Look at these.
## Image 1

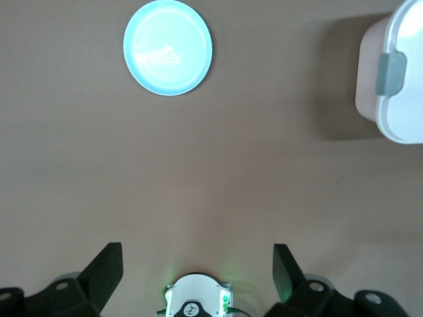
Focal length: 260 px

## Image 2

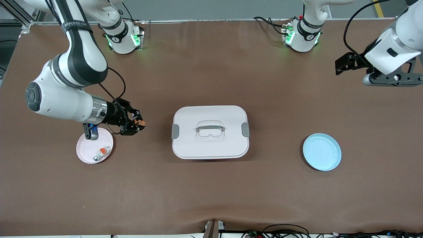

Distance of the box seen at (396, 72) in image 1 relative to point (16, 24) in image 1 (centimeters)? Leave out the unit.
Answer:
73.6
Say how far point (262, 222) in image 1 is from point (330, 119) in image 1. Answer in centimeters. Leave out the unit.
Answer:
30.6
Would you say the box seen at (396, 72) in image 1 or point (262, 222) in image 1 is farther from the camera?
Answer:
point (262, 222) in image 1
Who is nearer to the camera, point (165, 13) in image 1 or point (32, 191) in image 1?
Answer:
point (165, 13) in image 1
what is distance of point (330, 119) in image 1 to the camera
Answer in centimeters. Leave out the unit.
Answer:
58.1
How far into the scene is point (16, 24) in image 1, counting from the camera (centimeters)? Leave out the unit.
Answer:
54.0
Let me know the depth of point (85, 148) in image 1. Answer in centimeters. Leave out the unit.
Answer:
62.3
